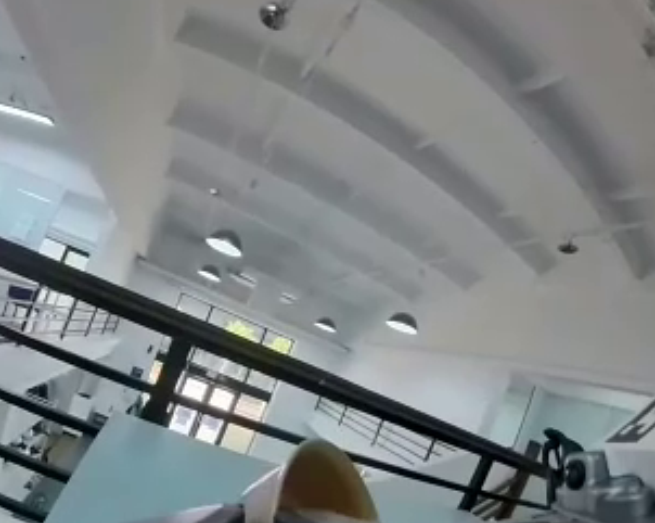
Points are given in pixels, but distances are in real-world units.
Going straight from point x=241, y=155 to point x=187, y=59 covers 1.62 metres.
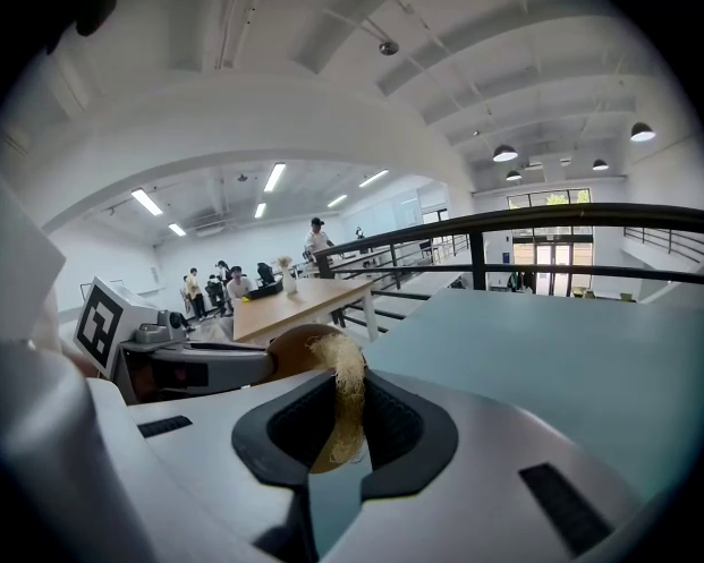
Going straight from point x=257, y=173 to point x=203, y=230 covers 2.61 metres.
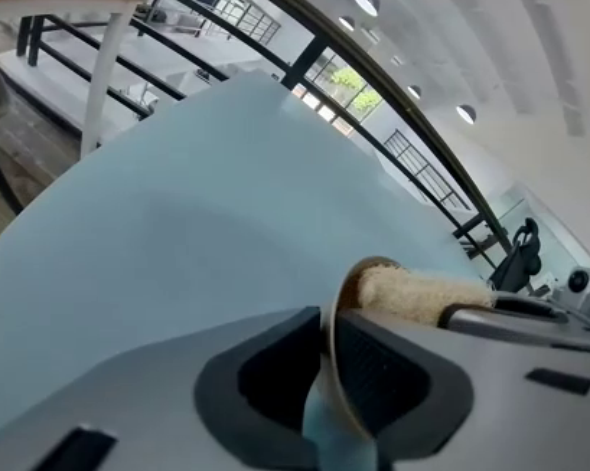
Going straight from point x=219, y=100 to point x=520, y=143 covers 6.42 metres.
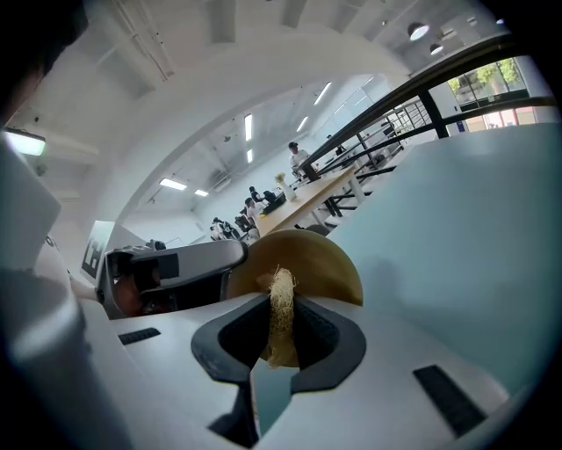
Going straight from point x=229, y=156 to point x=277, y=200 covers 4.49 metres.
